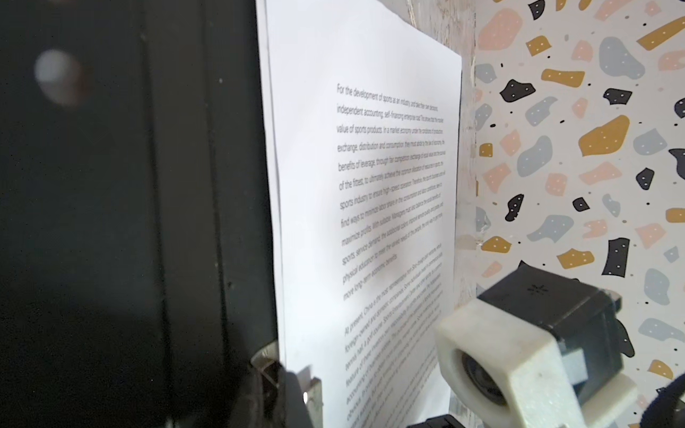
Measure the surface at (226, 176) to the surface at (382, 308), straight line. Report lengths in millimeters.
about 114 mm
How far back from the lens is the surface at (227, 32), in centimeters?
about 7.9 cm
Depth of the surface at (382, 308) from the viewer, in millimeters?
about 174 mm
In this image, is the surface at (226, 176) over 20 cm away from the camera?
no
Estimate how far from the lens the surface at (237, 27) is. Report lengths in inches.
about 3.2 in
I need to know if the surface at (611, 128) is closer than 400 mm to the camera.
no
